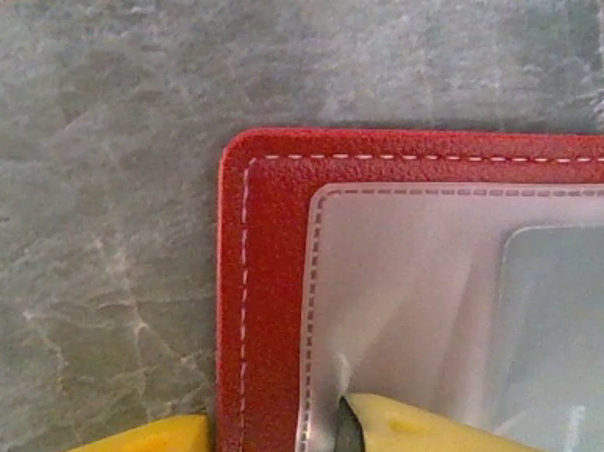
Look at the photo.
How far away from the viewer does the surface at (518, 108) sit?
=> Approximately 8.6 cm.
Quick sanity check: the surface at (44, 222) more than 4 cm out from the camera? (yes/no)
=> Yes.
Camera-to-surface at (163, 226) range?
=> Approximately 8.1 cm.
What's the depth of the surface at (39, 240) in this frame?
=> Approximately 7.8 cm.
